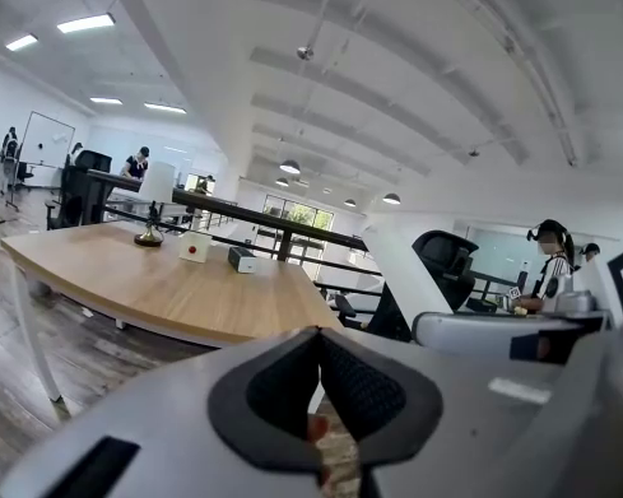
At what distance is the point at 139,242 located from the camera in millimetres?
699

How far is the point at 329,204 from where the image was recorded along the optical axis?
6650 mm

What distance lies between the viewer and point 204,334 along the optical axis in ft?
1.31

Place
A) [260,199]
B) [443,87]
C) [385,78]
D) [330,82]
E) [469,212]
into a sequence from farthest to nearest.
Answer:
[260,199], [469,212], [330,82], [385,78], [443,87]

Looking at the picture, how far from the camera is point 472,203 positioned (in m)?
4.06

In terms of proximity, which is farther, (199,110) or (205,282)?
(199,110)

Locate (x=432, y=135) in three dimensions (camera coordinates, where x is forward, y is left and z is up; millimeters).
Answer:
(3414, -2695, 2474)

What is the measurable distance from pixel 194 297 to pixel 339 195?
6556mm

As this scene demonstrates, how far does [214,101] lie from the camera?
2.34 meters

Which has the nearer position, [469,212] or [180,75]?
[180,75]

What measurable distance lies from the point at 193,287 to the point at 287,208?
6253 millimetres

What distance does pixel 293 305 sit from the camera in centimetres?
66.7

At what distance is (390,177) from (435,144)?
1968 millimetres

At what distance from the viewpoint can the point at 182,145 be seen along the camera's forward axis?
4317mm

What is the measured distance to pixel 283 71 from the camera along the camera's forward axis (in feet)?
9.07

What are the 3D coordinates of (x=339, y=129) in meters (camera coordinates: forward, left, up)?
(4.240, -0.703, 2.983)

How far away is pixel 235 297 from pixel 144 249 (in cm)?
50.0

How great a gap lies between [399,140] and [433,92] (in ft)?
5.91

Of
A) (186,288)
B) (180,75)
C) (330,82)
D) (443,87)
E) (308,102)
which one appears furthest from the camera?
(308,102)

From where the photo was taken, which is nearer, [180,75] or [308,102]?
[180,75]

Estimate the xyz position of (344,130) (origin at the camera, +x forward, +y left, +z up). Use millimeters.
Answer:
(4258, -835, 2963)

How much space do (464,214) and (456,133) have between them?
7.212ft

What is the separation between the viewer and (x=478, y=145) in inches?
118.92
